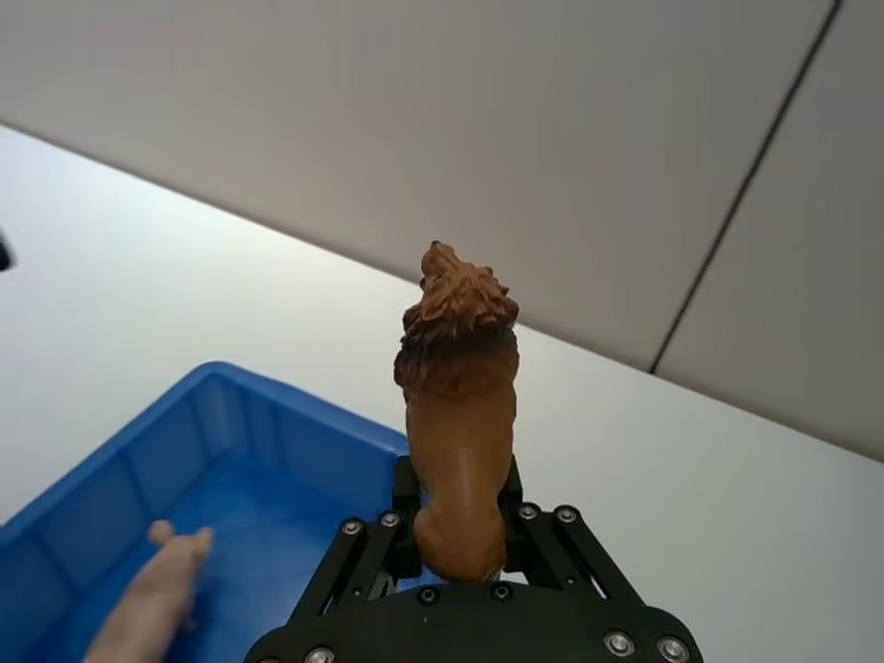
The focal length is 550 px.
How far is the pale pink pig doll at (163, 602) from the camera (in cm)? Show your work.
Actual size ≈ 3.0 cm
Opposite edges: (128, 585), (189, 615)
Size in pixels = √((189 − 128)² + (615 − 585)²) = 68 px
Distance = focal length × actual size ÷ size in pixels = 550 × 3.0 ÷ 68 = 24.3 cm
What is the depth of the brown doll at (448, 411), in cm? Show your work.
Actual size ≈ 3.0 cm
Opposite edges: (406, 409), (514, 415)
Size in pixels = √((514 − 406)² + (415 − 409)²) = 108 px
Distance = focal length × actual size ÷ size in pixels = 550 × 3.0 ÷ 108 = 15.3 cm
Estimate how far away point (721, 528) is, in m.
0.36
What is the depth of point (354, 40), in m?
0.44
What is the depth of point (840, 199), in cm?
34.7
